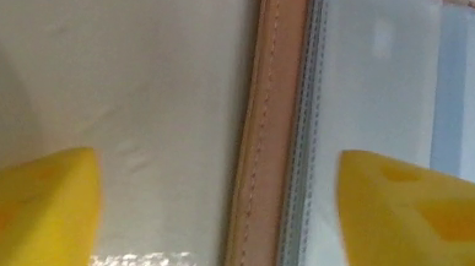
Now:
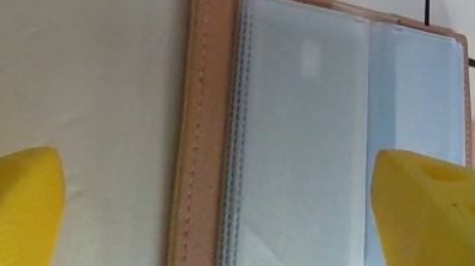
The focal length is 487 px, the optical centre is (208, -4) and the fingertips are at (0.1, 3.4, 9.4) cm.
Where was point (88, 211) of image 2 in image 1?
[150, 185]
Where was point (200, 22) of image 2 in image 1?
out of view
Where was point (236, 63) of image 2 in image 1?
[308, 38]
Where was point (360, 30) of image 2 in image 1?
[433, 11]
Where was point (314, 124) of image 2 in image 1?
[384, 107]
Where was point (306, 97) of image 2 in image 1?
[377, 78]
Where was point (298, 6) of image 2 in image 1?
out of view
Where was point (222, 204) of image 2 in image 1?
[287, 185]
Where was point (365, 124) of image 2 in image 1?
[432, 110]
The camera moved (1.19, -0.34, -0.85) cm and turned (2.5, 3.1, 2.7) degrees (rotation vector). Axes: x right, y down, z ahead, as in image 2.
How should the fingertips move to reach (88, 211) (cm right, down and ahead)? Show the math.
In image 1: (150, 185)
Lens distortion: small
Without the rotation = (150, 185) rotated by (-2.5, -3.1, -2.7) degrees = (132, 215)
Parallax in x = 132 - 88 = 44 px
Pixels from centre = 132 - 208 = -76 px
Depth = (focal length × move right - pixels from centre × move ahead) / parallax = (487 × 1.19 - (-76) × (-0.85)) / 44 = (579.53 - 64.6) / 44 = 514.93 / 44 = 11.7 cm
Right of the camera = (x - centre x) × depth / focal length = (88 - 208) × 11.7 / 487 = -2.9 cm
Down from the camera = (y - centre y) × depth / focal length = (211 - (-4)) × 11.7 / 487 = 5.2 cm
Offset = (right, down, depth) - fingertips = (-2.9, 5.2, 11.7) - (0.1, 3.4, 9.4) = (-3.0, 1.8, 2.3) cm
Between the fingers? no
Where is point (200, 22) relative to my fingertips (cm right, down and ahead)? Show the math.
In image 1: out of view, so can't triangulate
Estimated depth ≈ 13.1 cm
Right of the camera = (x - centre x) × depth / focal length = (200 - 208) × 13.1 / 487 = -0.2 cm
Down from the camera = (y - centre y) × depth / focal length = (22 - (-4)) × 13.1 / 487 = 0.7 cm
Offset = (right, down, depth) - fingertips = (-0.2, 0.7, 13.1) - (0.1, 3.4, 9.4) = (-0.3, -2.7, 3.7) cm
Between the fingers? no
